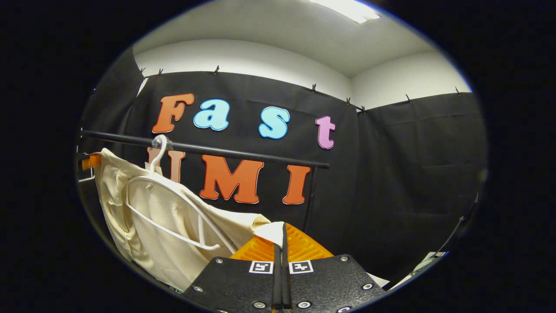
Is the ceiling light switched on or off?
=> The ceiling light is switched on.
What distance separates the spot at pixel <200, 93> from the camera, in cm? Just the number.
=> 75.5
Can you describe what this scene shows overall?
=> A fisheye view shows a room with black curtains around pale walls and large colourful letters on the curtain at the back. A cream garment and a white hanger are at a dark horizontal rail on the left. At the bottom is a black gripper with orange fingers and two small black-and-white markers.
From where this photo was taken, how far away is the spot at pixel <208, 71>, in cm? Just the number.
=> 77.4
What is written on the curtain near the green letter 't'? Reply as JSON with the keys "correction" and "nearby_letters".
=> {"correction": "The letter 't' is pinkish purple, not green.", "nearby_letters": "F, a and s are to its left, spelling Fast, with M and I in the row below."}
